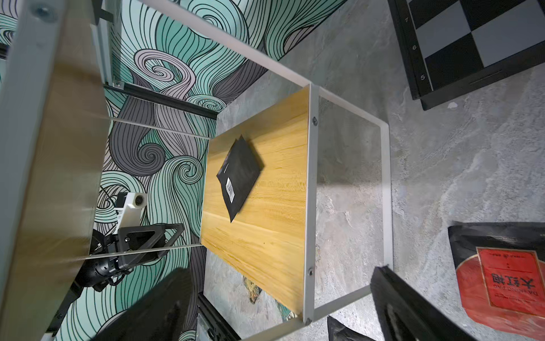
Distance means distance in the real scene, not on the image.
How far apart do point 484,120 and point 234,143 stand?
295 millimetres

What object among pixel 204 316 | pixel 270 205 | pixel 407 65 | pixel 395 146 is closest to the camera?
pixel 270 205

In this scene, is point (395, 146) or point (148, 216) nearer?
point (395, 146)

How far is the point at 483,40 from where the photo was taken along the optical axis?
0.180 metres

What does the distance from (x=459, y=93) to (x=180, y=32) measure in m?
0.582

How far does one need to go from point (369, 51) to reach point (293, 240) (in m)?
0.305

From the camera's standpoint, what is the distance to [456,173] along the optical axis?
8.41 inches

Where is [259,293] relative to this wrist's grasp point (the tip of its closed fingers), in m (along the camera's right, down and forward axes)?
(-0.045, 0.234, 0.371)

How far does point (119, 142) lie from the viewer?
694 mm

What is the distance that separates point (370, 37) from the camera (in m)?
0.312

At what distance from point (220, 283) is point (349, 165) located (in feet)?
1.871

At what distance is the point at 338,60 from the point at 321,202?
0.246 m

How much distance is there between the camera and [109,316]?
603 mm

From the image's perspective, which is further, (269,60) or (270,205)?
(270,205)

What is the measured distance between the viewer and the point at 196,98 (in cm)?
78.0

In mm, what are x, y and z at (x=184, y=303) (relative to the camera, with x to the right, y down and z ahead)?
(-42, 58, 87)

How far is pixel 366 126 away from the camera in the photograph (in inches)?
11.82

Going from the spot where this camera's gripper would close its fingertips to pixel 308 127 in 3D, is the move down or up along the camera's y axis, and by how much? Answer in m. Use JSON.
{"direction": "up", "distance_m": 0.085}

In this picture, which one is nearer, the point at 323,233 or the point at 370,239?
the point at 370,239

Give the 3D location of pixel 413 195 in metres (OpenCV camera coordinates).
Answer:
(0.173, 0.032, 0.243)

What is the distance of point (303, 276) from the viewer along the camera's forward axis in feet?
0.532

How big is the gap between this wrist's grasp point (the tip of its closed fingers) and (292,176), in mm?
103

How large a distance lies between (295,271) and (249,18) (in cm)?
49.9

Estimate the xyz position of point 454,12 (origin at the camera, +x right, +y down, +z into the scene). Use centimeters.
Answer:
(18.6, -15.2, 20.0)

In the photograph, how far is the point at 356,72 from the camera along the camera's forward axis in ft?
1.063

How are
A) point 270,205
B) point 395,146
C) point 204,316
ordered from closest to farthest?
point 270,205, point 395,146, point 204,316

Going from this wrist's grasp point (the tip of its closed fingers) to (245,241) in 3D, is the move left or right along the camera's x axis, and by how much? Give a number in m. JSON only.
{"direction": "left", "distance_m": 0.040}
